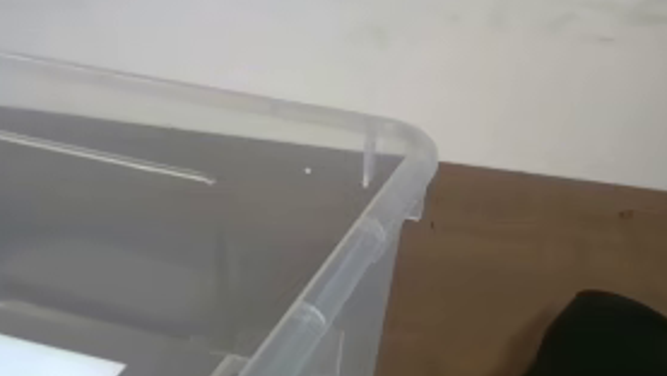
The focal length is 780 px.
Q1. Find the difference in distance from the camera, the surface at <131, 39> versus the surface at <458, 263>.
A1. 15.9 cm farther.

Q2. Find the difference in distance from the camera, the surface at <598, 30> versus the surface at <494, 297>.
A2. 11.4 cm farther.

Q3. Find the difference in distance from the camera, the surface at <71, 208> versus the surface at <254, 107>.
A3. 6.8 cm farther.

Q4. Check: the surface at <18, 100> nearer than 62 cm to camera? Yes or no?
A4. yes

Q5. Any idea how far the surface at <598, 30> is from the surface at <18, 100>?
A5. Somewhere around 39.8 cm.

